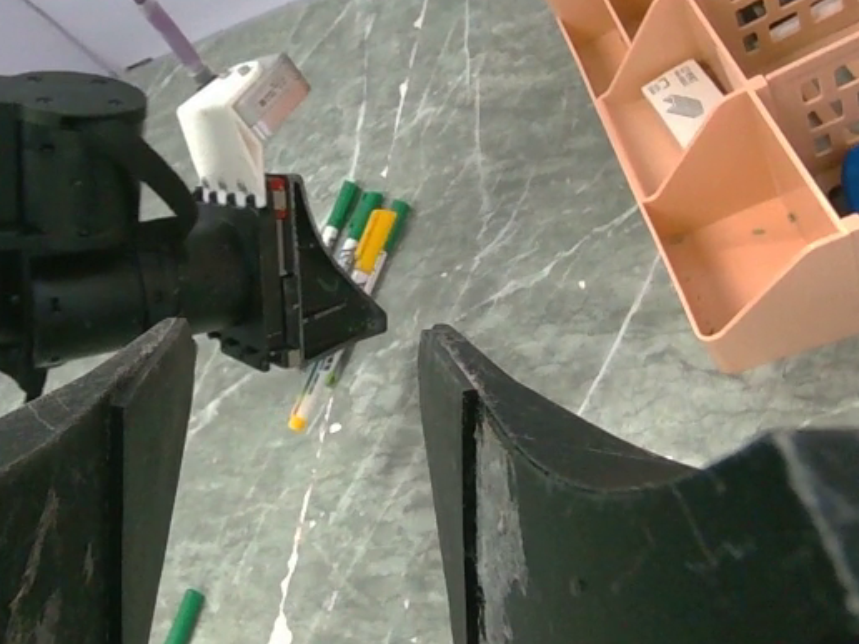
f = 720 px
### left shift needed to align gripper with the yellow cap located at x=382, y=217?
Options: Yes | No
No

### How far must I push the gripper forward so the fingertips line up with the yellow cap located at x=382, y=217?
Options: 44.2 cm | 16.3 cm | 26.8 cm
26.8 cm

